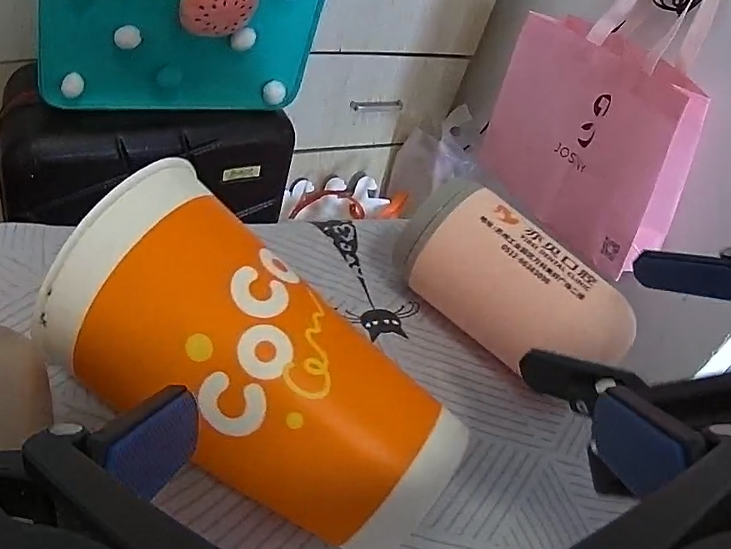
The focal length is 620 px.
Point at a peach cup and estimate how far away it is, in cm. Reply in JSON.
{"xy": [517, 279], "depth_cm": 26.8}
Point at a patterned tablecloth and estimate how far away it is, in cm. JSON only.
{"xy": [467, 516], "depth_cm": 22.9}
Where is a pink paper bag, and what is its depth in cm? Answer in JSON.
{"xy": [600, 149], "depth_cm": 75.8}
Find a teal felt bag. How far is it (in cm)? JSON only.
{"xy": [183, 7], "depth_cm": 52.0}
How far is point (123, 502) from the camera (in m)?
0.07
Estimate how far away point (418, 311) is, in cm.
30.8
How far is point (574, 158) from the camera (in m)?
0.80
